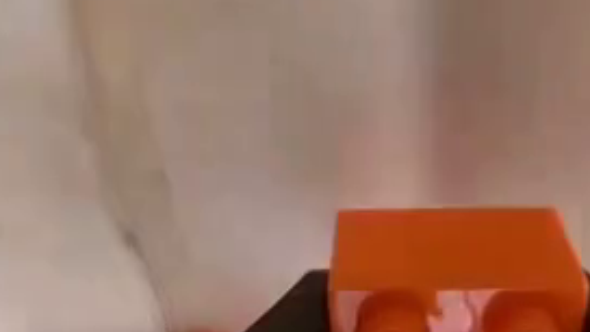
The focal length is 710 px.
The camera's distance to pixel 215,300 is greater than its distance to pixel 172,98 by 0.8 inches.
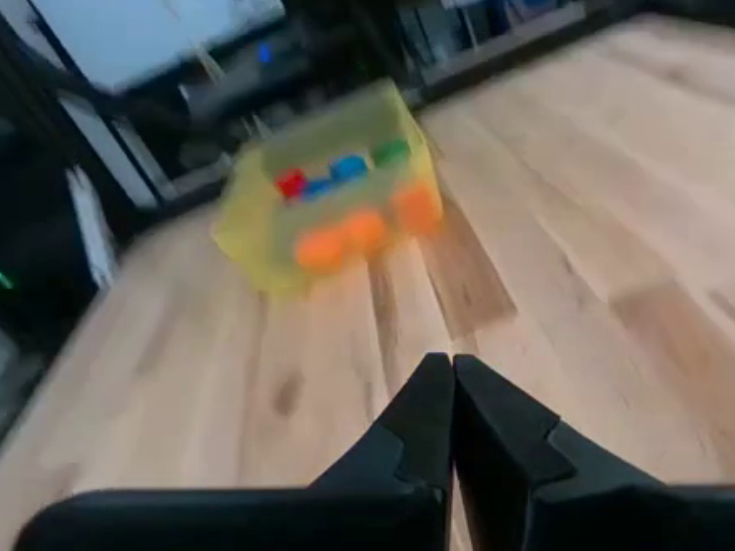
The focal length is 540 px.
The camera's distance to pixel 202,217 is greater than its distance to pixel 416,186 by 11.8 inches.
